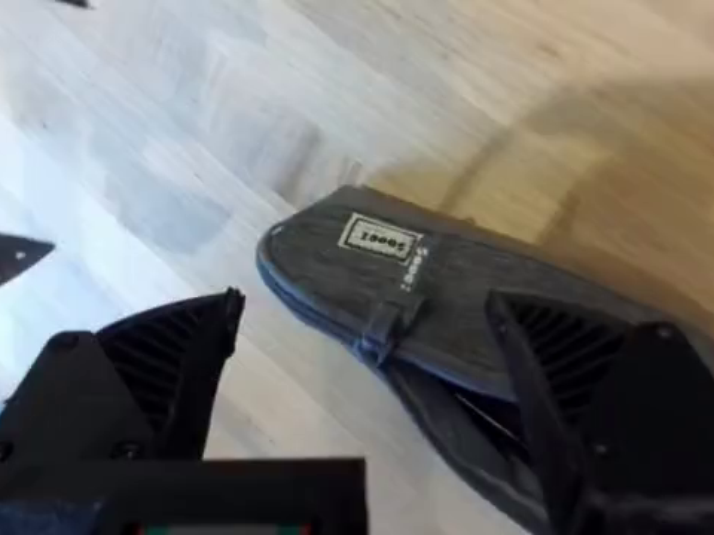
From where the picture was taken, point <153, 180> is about 14.2 in away.
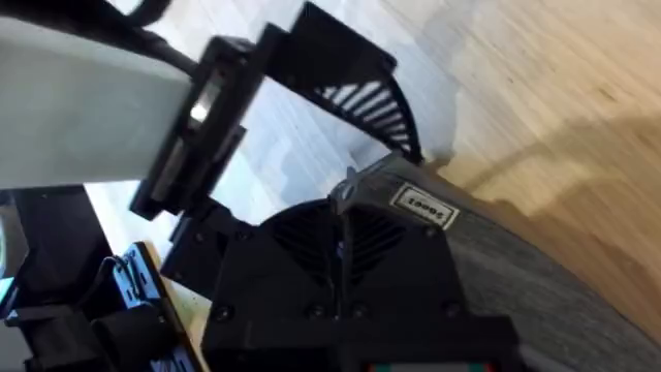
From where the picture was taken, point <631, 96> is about 8.0 in away.
